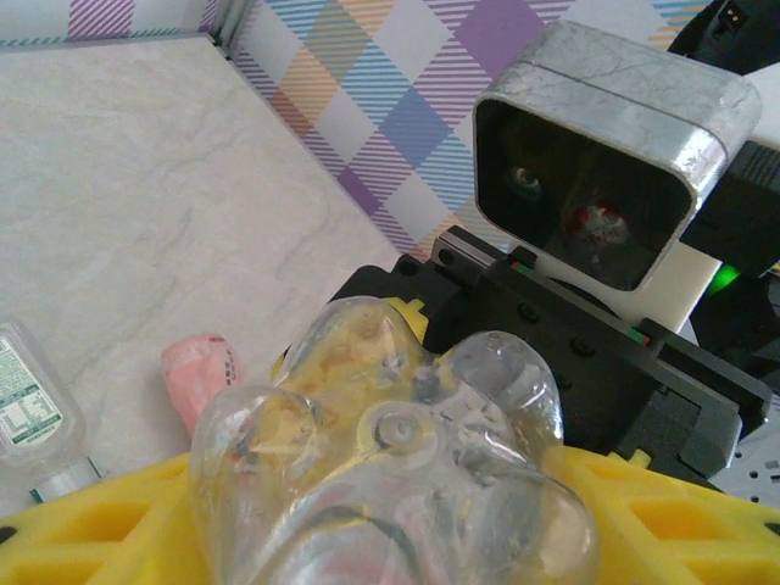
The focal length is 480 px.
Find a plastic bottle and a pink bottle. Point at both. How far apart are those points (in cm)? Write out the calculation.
Plastic bottle: at (42, 419), depth ~ 32.8 cm
Pink bottle: at (201, 366), depth ~ 41.2 cm
Gap across the image ~ 8.3 cm
Depth gap = 41.2 - 32.8 = 8.4 cm
Total distance = sqrt(gap across the image**2 + depth gap**2) = sqrt(8.3**2 + 8.4**2) = 11.8 cm
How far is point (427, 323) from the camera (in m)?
0.124
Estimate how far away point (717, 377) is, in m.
0.119
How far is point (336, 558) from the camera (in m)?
0.057
